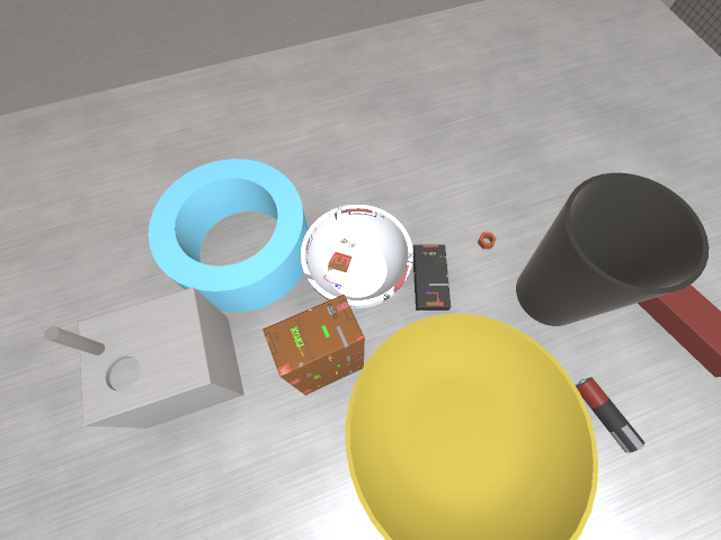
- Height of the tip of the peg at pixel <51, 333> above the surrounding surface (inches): 1.5 inches
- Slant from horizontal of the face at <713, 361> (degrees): 90 deg
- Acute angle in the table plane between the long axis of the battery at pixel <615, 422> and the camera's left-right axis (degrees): 60 deg
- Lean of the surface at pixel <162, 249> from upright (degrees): 90 deg
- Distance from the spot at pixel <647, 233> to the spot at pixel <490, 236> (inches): 4.3 inches
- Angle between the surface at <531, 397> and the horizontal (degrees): 33 deg
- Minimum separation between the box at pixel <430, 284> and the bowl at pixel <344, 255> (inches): 0.5 inches
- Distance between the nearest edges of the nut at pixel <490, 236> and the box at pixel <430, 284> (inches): 1.2 inches
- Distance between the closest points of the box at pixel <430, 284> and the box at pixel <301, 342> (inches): 2.2 inches
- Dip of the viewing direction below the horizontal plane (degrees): 66 deg
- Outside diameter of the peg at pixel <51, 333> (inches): 0.3 inches
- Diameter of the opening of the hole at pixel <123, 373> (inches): 0.8 inches
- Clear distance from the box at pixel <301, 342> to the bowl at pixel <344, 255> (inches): 0.5 inches
